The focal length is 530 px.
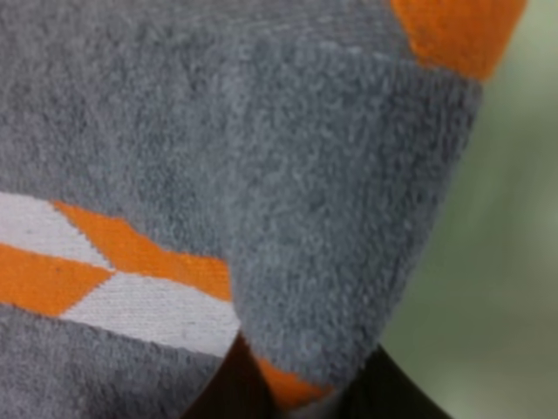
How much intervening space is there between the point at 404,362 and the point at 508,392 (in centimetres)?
5.0

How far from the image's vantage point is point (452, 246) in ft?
0.59

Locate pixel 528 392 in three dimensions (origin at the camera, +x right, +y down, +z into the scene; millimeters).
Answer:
(97, 72, 211)

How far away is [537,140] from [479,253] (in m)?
0.04

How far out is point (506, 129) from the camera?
6.67 inches

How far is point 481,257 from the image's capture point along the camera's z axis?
0.608 feet

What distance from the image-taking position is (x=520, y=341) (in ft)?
0.67

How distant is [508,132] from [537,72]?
20 millimetres

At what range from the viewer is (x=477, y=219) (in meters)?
0.18

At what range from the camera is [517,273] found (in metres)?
0.19

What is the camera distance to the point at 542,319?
201mm

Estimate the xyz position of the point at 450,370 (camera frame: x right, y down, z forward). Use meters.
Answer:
(0.063, 0.060, 0.201)

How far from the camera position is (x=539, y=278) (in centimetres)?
19.4

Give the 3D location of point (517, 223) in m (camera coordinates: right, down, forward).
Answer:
(0.081, 0.004, 0.183)

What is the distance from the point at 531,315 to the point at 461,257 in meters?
0.04

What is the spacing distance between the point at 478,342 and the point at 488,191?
60 millimetres

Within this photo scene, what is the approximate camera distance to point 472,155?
17.1 cm
